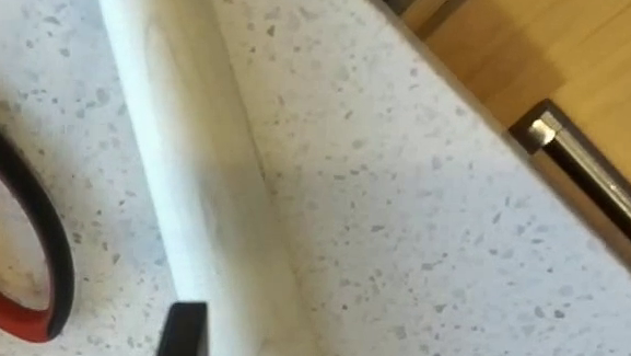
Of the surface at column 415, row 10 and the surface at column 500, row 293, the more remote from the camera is the surface at column 415, row 10.
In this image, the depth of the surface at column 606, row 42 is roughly 54.4 centimeters.
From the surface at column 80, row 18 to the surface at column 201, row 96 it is 5.6 centimeters.
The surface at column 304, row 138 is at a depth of 25.7 centimeters.
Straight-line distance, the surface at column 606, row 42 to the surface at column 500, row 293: 32.6 centimeters.
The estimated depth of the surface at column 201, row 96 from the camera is 22.3 centimeters.
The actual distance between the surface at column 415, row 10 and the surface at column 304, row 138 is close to 22.9 centimeters.
